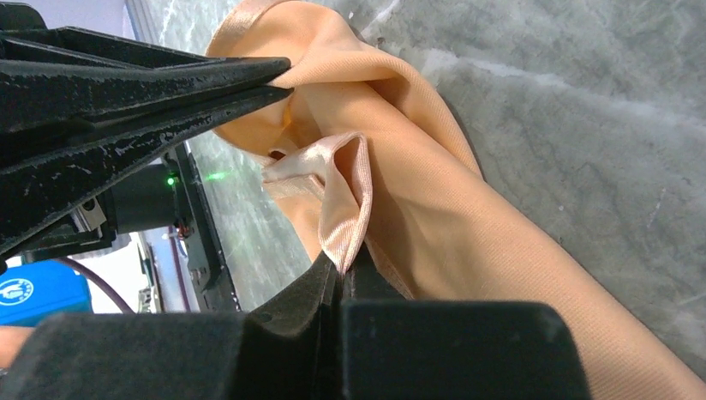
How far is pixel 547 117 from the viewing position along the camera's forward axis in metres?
0.09

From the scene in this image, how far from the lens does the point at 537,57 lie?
8.9cm

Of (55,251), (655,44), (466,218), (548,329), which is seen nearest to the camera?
(548,329)

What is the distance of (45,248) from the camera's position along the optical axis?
0.939 feet

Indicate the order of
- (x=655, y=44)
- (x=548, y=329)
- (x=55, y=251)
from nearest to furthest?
(x=548, y=329)
(x=655, y=44)
(x=55, y=251)

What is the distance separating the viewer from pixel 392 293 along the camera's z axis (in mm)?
90

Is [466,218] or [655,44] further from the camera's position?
[466,218]

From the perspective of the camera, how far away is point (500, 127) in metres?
0.10

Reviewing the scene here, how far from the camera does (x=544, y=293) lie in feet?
0.27

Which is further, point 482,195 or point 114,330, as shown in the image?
point 482,195

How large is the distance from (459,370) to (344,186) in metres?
0.09

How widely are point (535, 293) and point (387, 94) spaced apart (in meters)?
0.07

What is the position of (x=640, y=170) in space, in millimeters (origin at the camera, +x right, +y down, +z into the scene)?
(60, -6, 75)

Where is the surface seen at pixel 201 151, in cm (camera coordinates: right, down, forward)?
(-13.3, -4.3, 33.0)

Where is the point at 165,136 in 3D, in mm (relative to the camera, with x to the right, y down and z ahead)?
(-51, -17, 101)

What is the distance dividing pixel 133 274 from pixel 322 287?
0.95 metres

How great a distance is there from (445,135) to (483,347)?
0.08 m

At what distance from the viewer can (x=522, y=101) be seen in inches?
3.68

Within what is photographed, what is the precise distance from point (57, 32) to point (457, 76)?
131 millimetres

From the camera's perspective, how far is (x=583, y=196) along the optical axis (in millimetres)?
85

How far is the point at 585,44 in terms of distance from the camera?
0.08 metres

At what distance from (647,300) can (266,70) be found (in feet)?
0.37

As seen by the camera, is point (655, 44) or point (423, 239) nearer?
point (655, 44)
